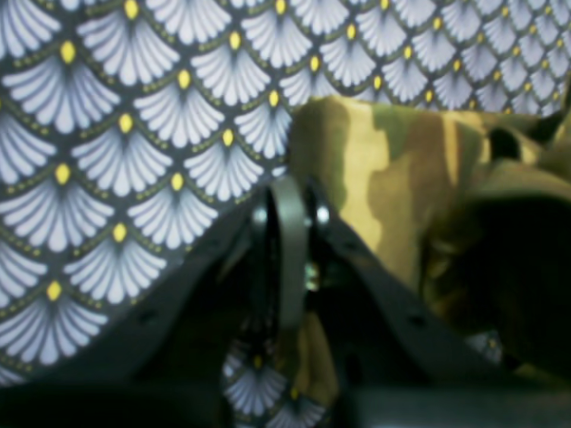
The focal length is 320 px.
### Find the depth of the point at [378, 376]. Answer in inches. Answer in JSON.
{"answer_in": 2.6}

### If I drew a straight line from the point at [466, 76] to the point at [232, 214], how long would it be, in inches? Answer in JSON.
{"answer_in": 6.8}

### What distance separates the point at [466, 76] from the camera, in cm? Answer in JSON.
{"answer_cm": 19.1}

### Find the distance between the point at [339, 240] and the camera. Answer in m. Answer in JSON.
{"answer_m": 0.088}

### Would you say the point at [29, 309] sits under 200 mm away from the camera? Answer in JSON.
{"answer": true}

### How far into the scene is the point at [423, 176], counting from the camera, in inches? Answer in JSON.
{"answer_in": 4.7}

